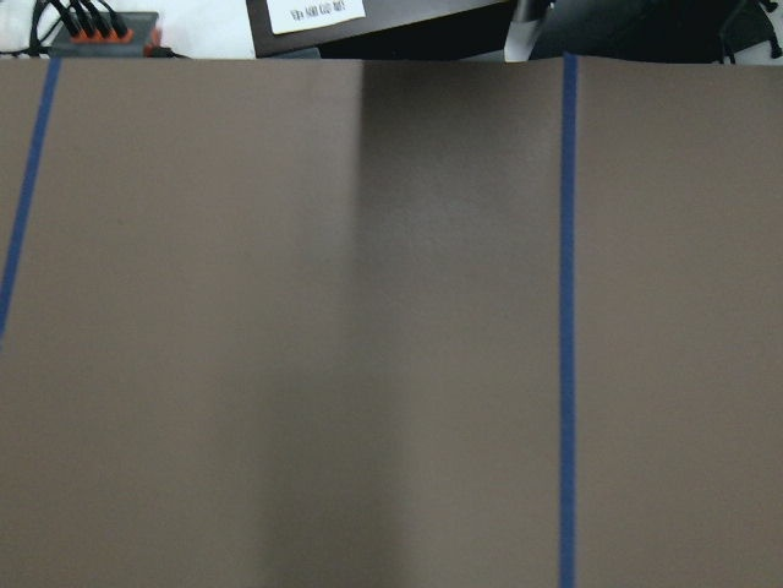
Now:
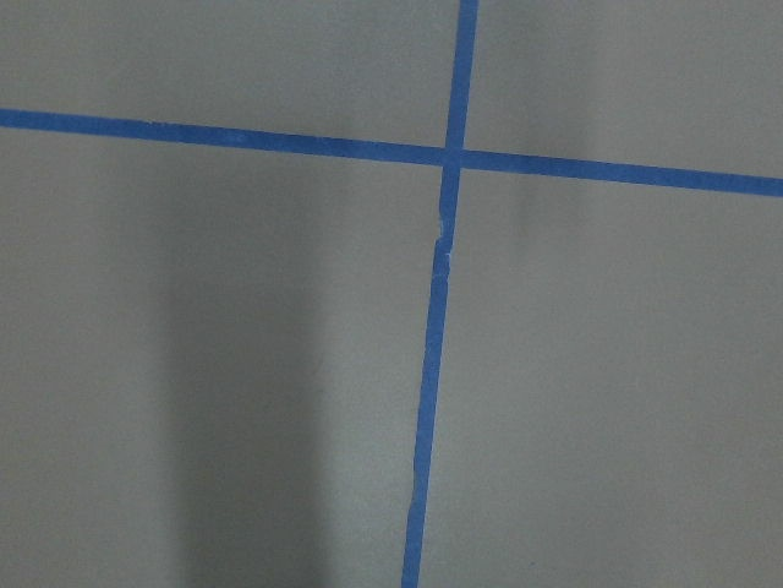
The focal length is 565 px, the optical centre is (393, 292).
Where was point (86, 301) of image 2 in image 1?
out of view
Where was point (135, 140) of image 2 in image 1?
out of view
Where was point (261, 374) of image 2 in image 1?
out of view
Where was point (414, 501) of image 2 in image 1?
out of view
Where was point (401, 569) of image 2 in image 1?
out of view
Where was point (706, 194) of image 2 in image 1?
out of view
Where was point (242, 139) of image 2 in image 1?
out of view
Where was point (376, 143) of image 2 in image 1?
out of view
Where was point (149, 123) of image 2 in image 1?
out of view
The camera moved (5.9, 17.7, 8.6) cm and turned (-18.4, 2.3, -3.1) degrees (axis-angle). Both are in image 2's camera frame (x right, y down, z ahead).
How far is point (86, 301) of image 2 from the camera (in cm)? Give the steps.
Same point in image 1: out of view, so can't triangulate
Estimated depth ≈ 32.5 cm
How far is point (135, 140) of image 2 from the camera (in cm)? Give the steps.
Same point in image 1: out of view, so can't triangulate
Estimated depth ≈ 31.5 cm
